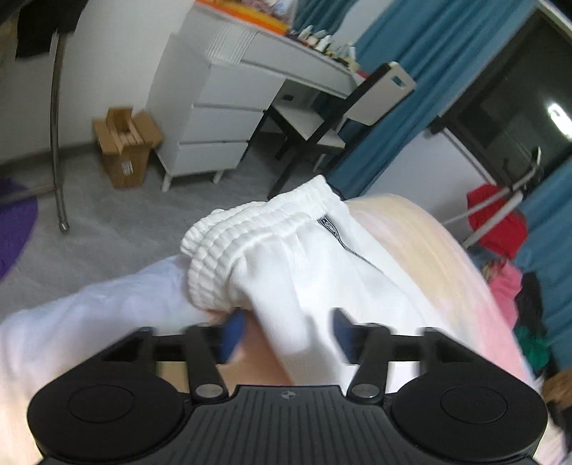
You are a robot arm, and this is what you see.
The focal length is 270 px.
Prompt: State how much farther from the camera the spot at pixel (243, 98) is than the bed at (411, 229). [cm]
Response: Something like 44.0 centimetres.

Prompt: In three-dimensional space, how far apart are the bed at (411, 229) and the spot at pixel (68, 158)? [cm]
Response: Straight line: 144.8 centimetres.

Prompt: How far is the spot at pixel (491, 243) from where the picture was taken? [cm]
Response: The camera is 111.0 centimetres from the spot at pixel (491, 243).

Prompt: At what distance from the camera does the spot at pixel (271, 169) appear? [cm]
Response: It's about 169.9 centimetres away.

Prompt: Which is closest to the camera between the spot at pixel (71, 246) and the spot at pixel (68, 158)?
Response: The spot at pixel (71, 246) sits closer.

